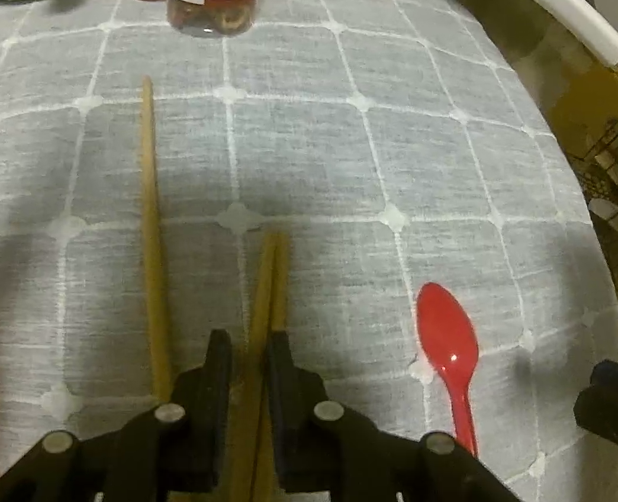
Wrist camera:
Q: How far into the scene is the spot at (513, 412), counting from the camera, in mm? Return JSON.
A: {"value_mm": 147}
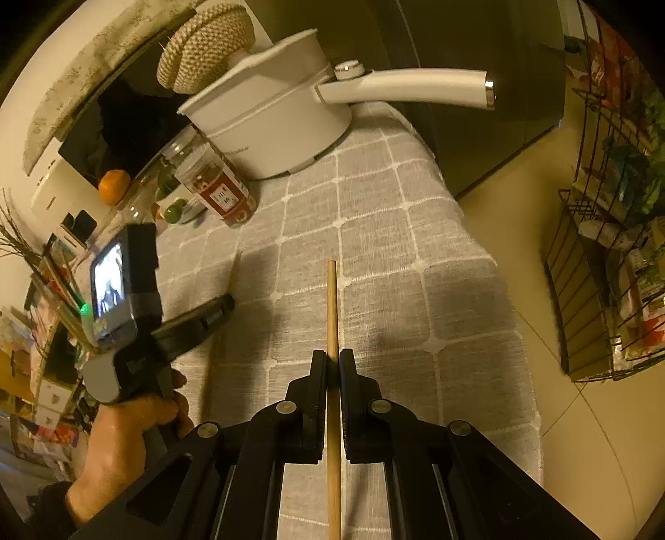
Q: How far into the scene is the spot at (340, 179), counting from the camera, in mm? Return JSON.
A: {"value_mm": 289}
